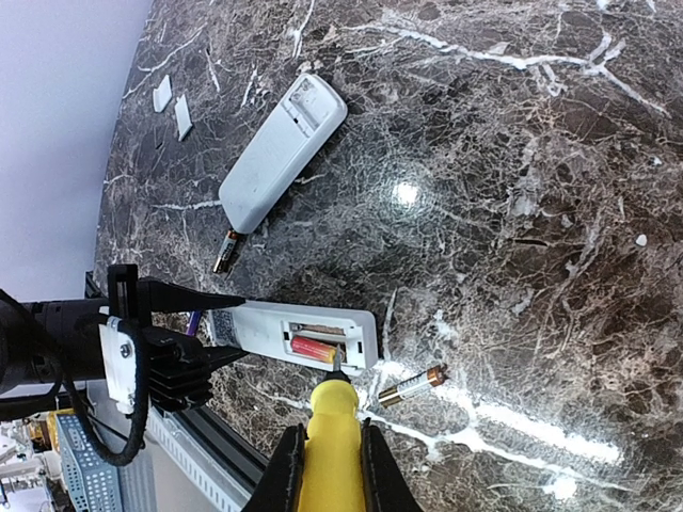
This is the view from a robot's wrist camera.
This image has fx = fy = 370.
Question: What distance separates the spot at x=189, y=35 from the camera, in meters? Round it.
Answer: 0.41 meters

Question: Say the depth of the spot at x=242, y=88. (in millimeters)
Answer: 319 millimeters

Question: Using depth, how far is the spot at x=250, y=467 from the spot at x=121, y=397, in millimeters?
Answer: 187 millimeters

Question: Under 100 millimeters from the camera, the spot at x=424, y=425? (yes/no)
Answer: no

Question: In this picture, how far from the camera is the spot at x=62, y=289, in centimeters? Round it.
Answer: 59 centimeters

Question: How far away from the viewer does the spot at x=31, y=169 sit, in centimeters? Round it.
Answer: 49 centimeters

